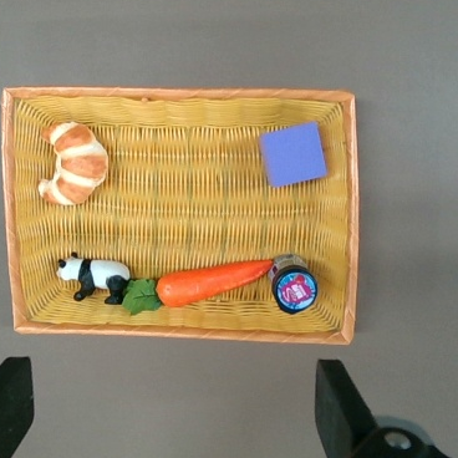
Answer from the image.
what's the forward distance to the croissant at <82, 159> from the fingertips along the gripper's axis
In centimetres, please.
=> 39.8 centimetres
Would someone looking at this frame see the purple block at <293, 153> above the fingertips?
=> yes
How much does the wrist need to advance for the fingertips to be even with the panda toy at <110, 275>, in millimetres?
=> 411 millimetres
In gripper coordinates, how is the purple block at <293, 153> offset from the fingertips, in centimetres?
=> 10.7 centimetres to the right, 8.7 centimetres up, 37.3 centimetres forward
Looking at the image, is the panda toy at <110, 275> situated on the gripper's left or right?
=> left
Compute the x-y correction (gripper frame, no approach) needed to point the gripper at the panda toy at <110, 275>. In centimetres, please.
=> 10.3 centimetres to the left, 5.8 centimetres down
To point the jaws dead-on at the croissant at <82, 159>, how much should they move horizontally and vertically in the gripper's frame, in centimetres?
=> 13.0 centimetres to the left, 8.0 centimetres up
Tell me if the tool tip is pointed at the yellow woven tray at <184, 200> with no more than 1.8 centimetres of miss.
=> no
